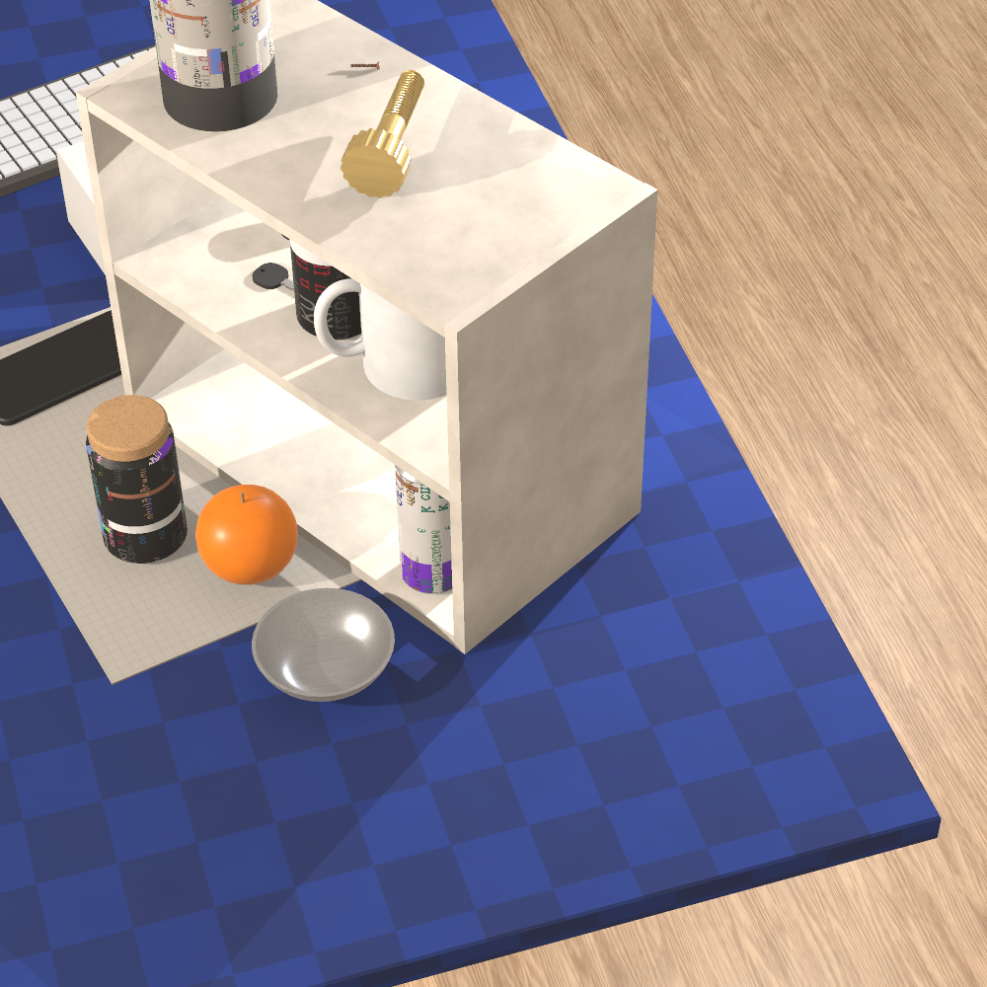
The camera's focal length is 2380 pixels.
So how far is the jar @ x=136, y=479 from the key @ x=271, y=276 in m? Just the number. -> 0.20
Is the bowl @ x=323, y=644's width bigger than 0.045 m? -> Yep.
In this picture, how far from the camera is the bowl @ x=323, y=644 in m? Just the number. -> 1.89
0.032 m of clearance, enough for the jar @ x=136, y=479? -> Nope.
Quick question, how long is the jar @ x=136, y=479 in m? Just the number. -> 0.14
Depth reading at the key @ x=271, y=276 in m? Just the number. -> 1.93
